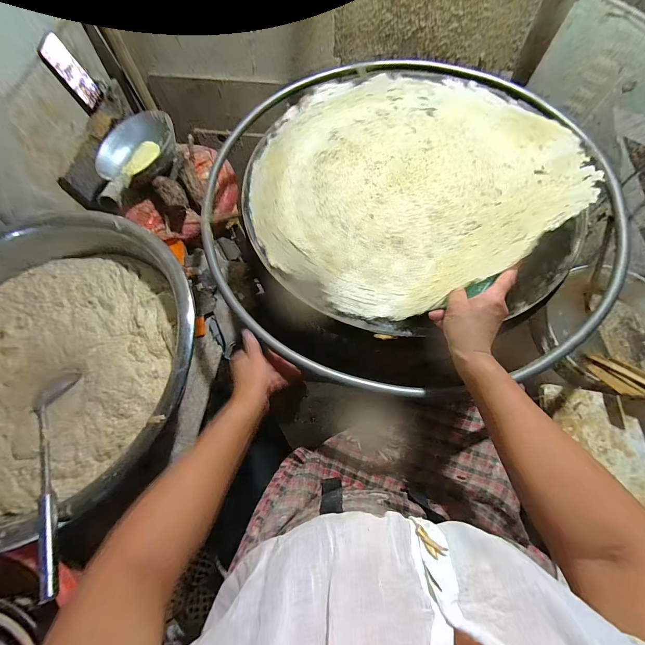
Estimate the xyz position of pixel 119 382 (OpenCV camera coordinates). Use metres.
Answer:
(-0.377, 0.111, 0.566)

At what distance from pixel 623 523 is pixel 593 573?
49 millimetres

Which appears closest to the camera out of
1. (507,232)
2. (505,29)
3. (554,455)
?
(554,455)

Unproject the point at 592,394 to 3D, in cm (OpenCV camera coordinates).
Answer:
(53.4, 14.3, 60.3)

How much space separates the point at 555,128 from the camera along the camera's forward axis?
604mm

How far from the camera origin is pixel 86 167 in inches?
34.35

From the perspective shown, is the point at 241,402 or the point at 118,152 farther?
the point at 118,152

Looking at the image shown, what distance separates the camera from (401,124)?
2.127 feet

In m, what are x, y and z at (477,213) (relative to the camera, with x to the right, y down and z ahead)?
(0.281, -0.199, 0.553)

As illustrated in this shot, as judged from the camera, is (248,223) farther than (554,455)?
Yes

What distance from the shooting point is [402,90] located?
68.3 cm

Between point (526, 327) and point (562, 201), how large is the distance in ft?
1.08

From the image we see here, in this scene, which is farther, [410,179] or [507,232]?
[410,179]

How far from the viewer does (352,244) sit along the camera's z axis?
0.55 meters

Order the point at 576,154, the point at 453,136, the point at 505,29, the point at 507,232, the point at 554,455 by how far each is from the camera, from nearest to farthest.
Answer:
the point at 554,455 < the point at 507,232 < the point at 576,154 < the point at 453,136 < the point at 505,29

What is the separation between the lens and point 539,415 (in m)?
0.32

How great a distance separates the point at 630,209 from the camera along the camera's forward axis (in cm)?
74.8

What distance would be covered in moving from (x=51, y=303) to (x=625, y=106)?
1.34 m

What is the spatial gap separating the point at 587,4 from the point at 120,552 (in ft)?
4.06

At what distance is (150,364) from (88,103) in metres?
0.83

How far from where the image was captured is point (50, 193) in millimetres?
789

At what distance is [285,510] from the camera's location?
0.47m

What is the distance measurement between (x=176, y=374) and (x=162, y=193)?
476 mm
